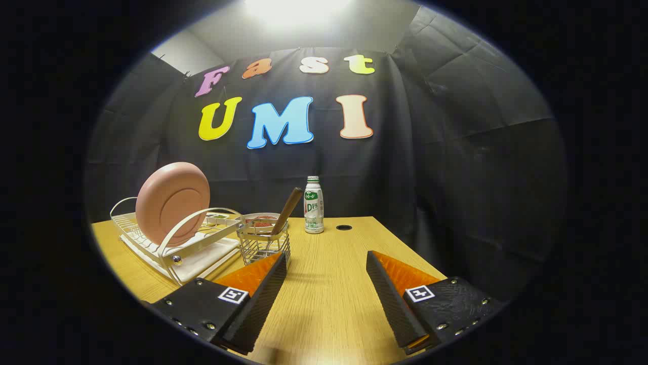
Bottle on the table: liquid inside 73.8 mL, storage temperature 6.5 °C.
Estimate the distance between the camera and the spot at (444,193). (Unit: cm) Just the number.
57.7

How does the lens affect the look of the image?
It is a wide fisheye view, with black corners and curved distortion towards the edges.

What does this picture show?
It shows a gripper's two black and orange fingers reaching over a wooden table that holds a dish rack and a bottle, with colourful letters on a black curtain behind.

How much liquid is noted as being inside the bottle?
The bottle is noted as holding 73.8 mL of liquid.

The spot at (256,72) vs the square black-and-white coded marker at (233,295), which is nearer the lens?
square black-and-white coded marker at (233,295)

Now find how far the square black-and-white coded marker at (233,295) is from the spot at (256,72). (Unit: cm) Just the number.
126.3

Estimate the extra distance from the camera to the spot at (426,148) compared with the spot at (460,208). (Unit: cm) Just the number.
17.4

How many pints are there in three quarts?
There are six pints in three quarts.

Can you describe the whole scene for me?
A light wooden table stands in front of black curtains decorated with coloured letters spelling "Fast UMI". On the left is a white wire dish rack holding a pink plate, with a small wire basket next to it and a white and green bottle further back. Two gripper fingers with square markers come in from the bottom of the view.

